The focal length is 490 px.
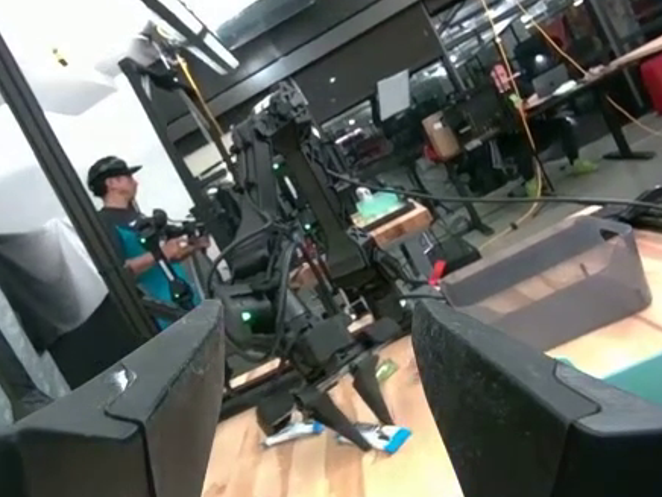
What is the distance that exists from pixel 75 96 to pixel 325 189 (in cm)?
298.9

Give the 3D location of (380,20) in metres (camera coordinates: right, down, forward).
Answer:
(0.432, -2.025, 4.416)

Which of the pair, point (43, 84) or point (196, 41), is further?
point (196, 41)

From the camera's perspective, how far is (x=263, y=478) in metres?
0.56

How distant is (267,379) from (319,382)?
0.31 m

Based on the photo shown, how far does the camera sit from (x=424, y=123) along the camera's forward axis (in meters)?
4.16

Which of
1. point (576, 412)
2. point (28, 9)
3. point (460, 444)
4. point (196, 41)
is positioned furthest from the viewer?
point (196, 41)

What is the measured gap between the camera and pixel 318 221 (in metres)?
0.73

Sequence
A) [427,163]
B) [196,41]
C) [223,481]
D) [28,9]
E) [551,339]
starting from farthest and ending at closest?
[427,163] → [196,41] → [28,9] → [223,481] → [551,339]

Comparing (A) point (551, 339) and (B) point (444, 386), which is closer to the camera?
(B) point (444, 386)

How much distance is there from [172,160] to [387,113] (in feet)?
8.00

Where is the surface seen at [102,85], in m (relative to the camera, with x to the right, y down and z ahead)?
(-1.435, -1.021, 2.975)

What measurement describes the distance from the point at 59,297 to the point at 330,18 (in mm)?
3242

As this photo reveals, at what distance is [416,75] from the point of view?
175.39 inches

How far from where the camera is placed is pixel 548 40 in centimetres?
437.5

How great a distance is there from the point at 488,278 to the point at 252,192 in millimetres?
345

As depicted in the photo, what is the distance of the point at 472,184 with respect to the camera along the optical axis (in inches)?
167.54

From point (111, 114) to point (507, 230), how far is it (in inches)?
111.77

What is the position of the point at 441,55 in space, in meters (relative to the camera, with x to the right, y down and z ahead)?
(0.966, -1.710, 4.456)

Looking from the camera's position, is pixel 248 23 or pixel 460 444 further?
pixel 248 23

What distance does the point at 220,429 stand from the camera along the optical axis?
0.76 m

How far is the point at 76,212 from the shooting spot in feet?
2.41

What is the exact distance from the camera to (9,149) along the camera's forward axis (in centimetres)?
334.3
